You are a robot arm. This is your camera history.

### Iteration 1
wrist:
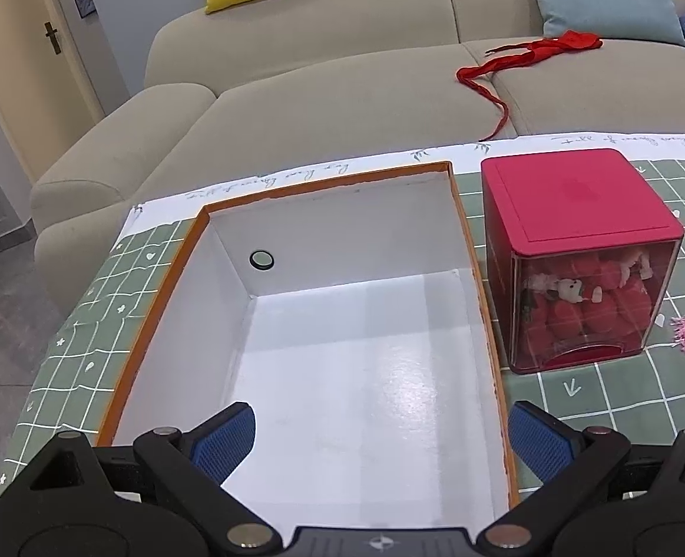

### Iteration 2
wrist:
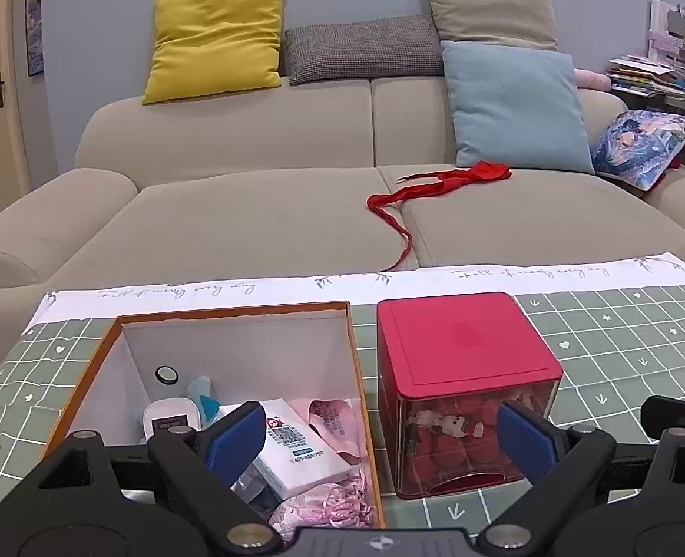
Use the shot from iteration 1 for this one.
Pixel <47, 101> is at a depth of 216 cm.
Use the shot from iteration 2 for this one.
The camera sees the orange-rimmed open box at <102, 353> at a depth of 33 cm.
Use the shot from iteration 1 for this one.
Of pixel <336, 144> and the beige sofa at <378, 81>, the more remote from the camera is the beige sofa at <378, 81>.
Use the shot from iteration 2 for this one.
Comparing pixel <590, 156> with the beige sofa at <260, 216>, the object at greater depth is pixel <590, 156>.
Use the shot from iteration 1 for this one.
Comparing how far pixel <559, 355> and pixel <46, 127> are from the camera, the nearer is pixel <559, 355>.
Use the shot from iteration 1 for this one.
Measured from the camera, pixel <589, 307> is 26 cm away.
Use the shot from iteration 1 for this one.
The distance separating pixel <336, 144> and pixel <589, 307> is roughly 52 cm.
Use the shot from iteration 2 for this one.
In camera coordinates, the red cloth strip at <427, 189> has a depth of 93 cm.
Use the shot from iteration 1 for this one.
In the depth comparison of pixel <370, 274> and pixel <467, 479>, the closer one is pixel <467, 479>.
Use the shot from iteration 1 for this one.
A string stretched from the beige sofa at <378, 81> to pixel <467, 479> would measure 84 cm.
